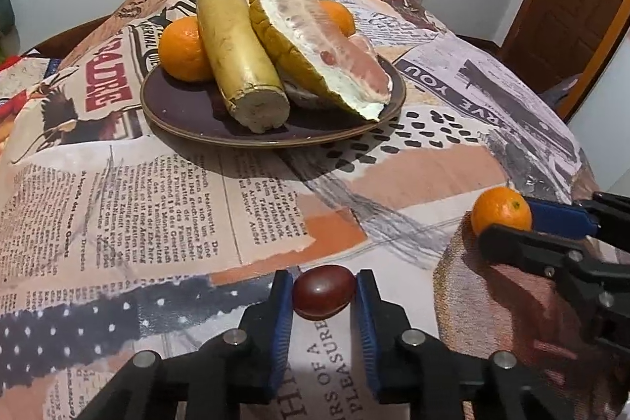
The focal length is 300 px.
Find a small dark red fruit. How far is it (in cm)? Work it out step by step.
Pixel: (324, 291)
Opposite edges: (318, 266), (329, 317)
Apparent span = sqrt((329 - 318)^2 + (317 - 266)^2) = 52 px
Physical span ≈ 2.1 cm
Depth = focal length * physical span / apparent span = 300 * 2.1 / 52 = 12.1 cm
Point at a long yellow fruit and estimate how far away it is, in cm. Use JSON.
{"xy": [249, 83], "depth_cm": 14.2}
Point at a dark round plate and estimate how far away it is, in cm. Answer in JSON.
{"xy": [189, 110], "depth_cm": 18.0}
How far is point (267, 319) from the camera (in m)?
0.089
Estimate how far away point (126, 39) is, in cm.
22.2
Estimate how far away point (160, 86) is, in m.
0.186
